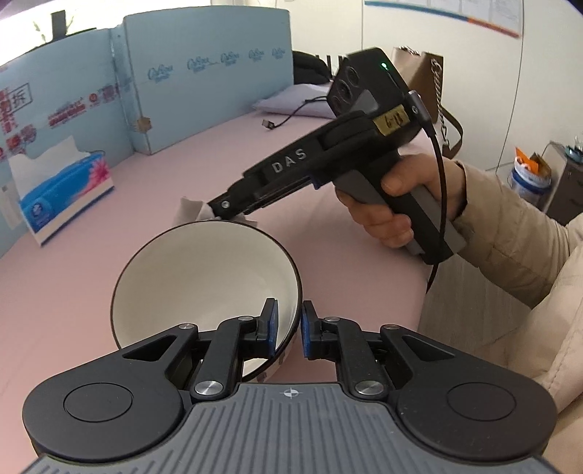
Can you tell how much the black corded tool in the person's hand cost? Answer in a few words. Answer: No, its price can't be seen.
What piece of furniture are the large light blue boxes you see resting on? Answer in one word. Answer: Table
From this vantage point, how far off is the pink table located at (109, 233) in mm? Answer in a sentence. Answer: The pink table located at (109, 233) appears at a camera distance of 280 mm.
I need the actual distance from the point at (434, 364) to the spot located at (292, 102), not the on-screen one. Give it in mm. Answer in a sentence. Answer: distance from the point at (434, 364) to the spot located at (292, 102) is roughly 617 mm
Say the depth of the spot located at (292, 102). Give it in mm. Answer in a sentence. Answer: The spot located at (292, 102) is at a depth of 565 mm.
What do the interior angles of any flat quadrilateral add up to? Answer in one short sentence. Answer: They add up to 360 degrees.
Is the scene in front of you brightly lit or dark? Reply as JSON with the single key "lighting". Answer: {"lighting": "bright"}
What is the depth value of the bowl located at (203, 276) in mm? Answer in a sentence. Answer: The camera is separated from the bowl located at (203, 276) by 173 mm.
